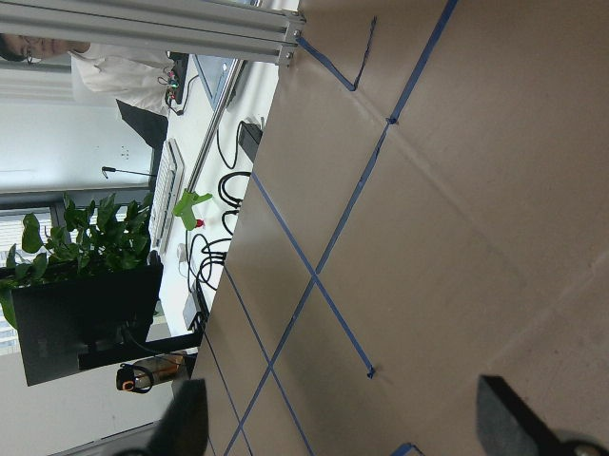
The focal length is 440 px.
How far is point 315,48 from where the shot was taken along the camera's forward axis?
562mm

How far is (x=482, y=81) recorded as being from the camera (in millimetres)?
372

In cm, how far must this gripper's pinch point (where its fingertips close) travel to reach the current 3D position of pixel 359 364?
41.5

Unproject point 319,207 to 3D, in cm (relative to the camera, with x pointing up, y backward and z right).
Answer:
(2.8, -59.5, 1.7)

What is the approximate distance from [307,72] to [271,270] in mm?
316

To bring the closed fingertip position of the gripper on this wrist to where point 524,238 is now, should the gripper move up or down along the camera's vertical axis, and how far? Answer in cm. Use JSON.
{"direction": "up", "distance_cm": 4.9}

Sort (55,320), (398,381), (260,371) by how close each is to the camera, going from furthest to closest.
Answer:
(55,320), (260,371), (398,381)

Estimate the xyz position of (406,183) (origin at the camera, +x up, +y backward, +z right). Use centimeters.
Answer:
(4.6, -45.6, 10.3)

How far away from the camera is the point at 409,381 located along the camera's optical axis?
1.583ft

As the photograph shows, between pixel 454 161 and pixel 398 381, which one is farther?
pixel 398 381

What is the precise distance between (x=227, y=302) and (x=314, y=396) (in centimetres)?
32.1

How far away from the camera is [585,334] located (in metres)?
0.32

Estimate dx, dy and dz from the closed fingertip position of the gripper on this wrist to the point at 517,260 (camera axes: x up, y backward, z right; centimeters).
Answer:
(3.1, -20.2, 16.1)

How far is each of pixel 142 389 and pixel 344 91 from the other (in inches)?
47.35

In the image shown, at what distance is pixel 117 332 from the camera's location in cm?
116.7

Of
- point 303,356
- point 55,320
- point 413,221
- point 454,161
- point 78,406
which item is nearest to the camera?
point 454,161

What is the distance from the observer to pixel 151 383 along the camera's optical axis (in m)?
1.37

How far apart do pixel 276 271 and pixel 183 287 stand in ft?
2.54

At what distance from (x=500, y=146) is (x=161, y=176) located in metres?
1.21

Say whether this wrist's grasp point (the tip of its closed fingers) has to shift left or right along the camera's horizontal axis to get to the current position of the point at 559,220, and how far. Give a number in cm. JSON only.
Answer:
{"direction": "right", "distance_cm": 17.7}

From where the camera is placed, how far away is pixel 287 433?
0.74 meters

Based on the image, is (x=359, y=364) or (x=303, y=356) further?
(x=303, y=356)

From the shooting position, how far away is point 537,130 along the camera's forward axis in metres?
0.34

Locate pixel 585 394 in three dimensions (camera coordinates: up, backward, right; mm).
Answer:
(-124, -327, 207)

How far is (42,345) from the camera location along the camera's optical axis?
107.0cm

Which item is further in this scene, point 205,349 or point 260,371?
point 205,349

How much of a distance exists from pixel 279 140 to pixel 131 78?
109.8 cm
